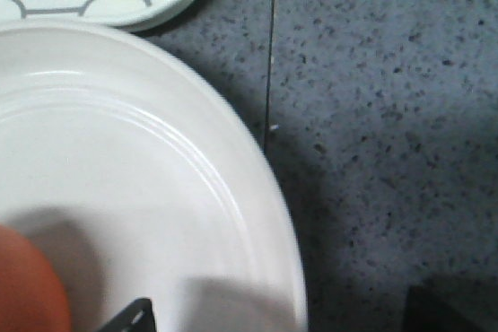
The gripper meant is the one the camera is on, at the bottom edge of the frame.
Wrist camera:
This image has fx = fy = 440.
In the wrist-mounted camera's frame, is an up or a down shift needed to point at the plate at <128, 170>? Up
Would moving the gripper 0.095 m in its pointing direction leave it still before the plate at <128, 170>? No
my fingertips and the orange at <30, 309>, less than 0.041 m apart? No
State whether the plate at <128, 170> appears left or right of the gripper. Left
